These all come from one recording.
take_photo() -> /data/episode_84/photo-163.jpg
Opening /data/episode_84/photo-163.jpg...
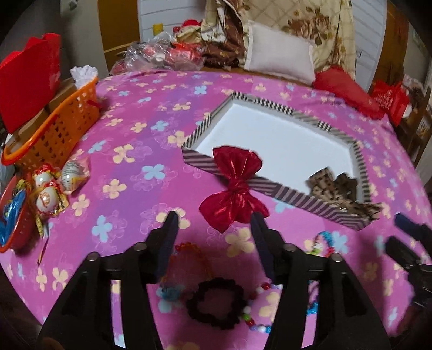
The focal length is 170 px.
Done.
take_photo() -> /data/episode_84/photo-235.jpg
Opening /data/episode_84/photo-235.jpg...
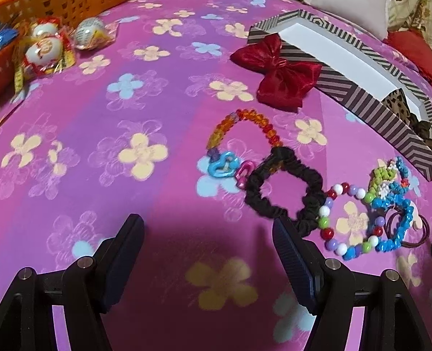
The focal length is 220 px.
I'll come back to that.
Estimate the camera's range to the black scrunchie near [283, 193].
16.6 cm
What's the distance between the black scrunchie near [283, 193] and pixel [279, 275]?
6.3 cm
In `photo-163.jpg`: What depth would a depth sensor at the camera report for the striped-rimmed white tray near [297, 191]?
19.6 cm
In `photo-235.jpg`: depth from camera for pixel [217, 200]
15.6 cm
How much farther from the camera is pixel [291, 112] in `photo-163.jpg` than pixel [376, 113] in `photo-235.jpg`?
12.3 cm
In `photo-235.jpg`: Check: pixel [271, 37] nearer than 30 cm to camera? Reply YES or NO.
YES
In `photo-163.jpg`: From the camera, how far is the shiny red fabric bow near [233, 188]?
19.7 cm
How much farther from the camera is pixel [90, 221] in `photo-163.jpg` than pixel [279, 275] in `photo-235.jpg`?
6.3 cm
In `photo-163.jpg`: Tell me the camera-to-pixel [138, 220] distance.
20.7 cm
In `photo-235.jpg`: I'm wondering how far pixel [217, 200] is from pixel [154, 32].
26.2 cm
